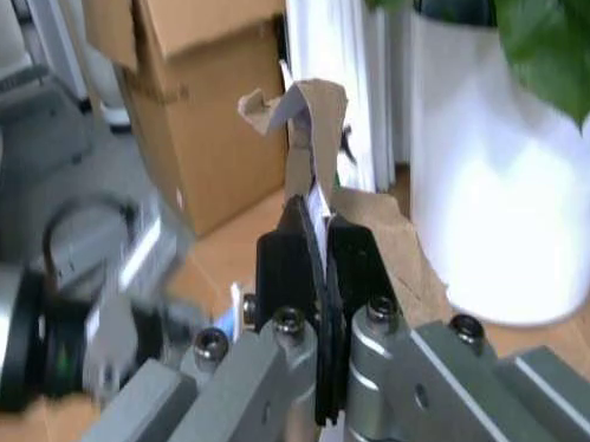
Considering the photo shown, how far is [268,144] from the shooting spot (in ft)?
3.56

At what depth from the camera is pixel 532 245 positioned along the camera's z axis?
0.65 m

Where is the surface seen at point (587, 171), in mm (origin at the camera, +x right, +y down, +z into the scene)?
(431, -55, 590)

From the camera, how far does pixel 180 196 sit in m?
1.03

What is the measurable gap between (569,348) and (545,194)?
232mm

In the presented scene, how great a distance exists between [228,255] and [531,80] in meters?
0.72

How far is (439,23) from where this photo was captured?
0.60m

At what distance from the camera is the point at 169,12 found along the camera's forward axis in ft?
2.60

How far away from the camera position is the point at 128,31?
827mm

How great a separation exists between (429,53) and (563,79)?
22.4 centimetres

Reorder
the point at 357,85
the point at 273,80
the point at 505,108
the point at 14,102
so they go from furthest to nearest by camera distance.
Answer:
1. the point at 14,102
2. the point at 273,80
3. the point at 357,85
4. the point at 505,108

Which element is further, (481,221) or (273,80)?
(273,80)

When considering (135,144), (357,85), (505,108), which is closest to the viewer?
(505,108)

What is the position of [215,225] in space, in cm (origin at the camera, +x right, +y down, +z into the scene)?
(-22.7, 0.9, 106.7)

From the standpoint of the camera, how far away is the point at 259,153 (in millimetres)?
1079

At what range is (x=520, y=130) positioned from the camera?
0.57 meters

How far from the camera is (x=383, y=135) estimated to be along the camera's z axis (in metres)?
0.98

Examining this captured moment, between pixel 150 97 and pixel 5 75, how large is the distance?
6.820ft

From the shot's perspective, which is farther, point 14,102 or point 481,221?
point 14,102

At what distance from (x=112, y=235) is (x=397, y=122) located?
0.81 metres

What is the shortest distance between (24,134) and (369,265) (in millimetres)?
2266

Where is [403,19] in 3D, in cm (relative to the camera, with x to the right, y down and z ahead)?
(26.3, -36.9, 93.9)

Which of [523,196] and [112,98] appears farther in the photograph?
[112,98]
